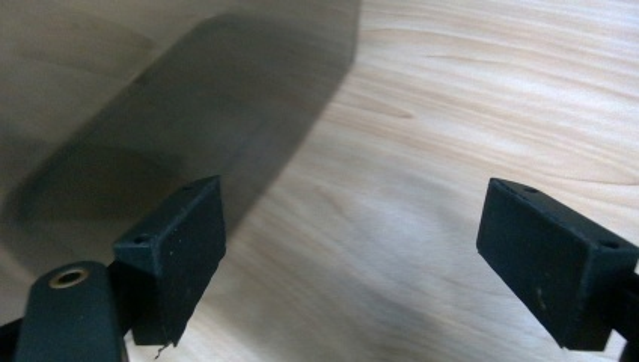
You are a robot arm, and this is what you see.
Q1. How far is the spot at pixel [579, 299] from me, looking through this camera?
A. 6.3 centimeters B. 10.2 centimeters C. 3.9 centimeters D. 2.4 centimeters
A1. A

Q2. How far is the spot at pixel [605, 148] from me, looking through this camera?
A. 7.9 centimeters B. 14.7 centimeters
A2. B

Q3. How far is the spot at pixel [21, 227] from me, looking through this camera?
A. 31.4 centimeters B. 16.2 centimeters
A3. B

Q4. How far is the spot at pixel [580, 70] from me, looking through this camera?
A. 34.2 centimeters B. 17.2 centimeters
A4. B

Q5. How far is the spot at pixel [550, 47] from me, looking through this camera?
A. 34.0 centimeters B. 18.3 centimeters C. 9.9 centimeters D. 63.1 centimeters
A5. B

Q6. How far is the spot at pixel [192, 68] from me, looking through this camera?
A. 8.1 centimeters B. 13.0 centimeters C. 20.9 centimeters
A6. C

